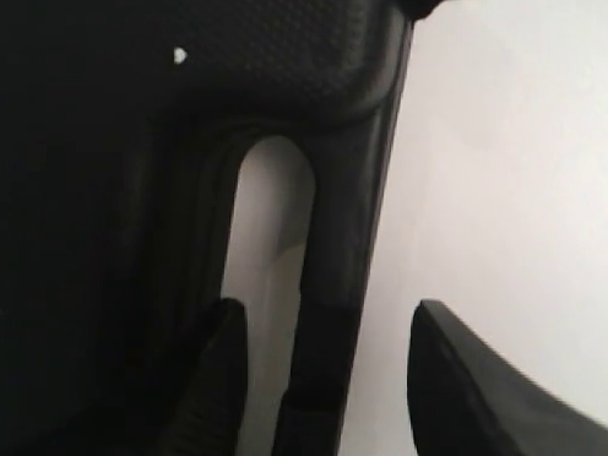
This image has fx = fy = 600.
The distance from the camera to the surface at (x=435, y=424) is 10.0cm.
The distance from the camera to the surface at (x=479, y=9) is 15.3cm.
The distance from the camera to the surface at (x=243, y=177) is 16.3cm.
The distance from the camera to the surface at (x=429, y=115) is 15.8cm.
